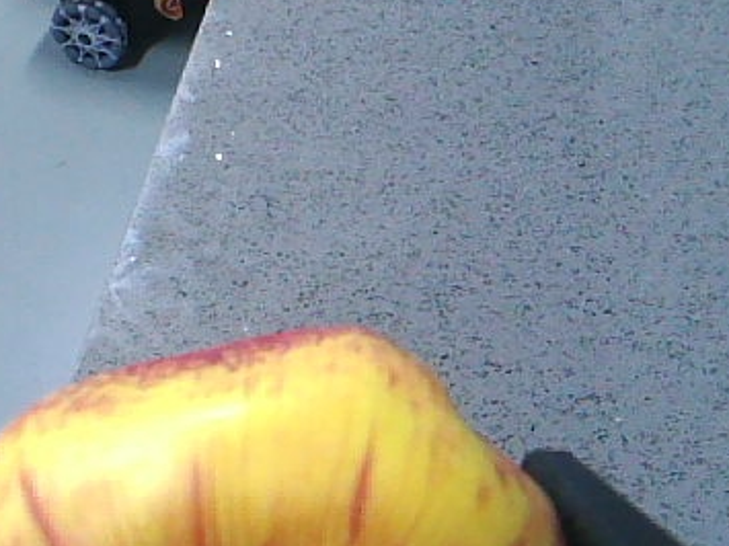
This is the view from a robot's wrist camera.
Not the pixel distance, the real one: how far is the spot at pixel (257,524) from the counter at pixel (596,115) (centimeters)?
57.5 cm
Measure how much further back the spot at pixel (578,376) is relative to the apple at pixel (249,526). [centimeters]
41.8 cm
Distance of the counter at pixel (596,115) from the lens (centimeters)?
62.9 cm
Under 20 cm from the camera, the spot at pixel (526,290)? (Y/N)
N
